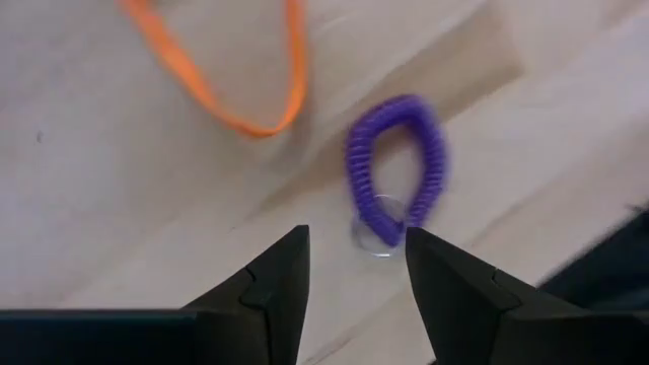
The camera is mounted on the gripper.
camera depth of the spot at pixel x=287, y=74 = 4 in
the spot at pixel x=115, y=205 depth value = 4 in
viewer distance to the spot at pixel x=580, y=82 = 5 in
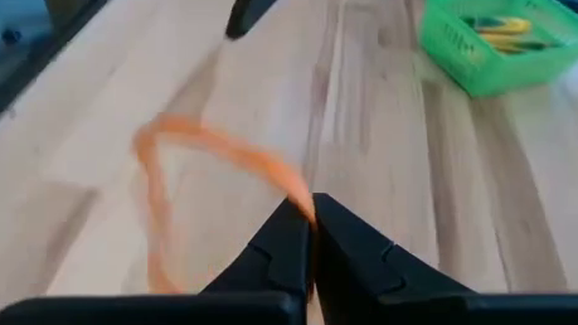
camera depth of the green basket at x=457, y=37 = 15 in
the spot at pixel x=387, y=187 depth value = 12 in
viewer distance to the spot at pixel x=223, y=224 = 10 in
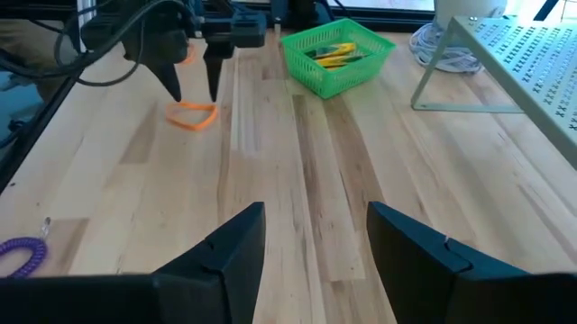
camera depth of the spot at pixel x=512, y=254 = 12 in
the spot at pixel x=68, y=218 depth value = 11 in
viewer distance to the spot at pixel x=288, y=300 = 10 in
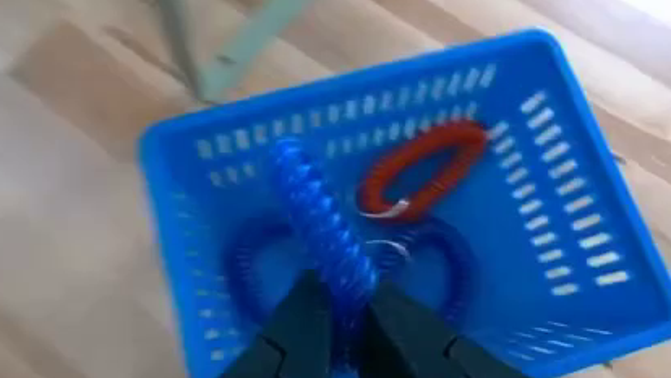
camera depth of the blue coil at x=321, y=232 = 4 in
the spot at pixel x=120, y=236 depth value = 9 in
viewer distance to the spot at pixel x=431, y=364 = 3 in
